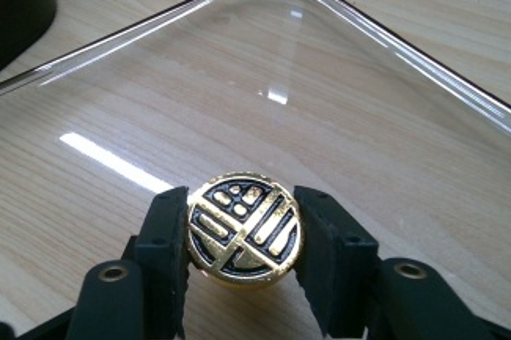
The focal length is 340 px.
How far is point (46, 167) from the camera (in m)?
0.151
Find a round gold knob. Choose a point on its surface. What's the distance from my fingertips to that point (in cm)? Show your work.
Where the fingertips would meet: pixel (236, 215), depth ≈ 11.2 cm
Round gold knob: pixel (244, 216), depth ≈ 9.2 cm
Forward = object depth − fingertip depth = 9.2 − 11.2 = -2.0 cm
Right of the fingertips ≈ 0.0 cm
Down from the fingertips ≈ -0.1 cm
Distance = √(forward² + right² + down²) = √((-2.0)² + 0.0² + (-0.1)²) = 2.0 cm
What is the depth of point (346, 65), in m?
0.174
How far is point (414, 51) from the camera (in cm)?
17.7
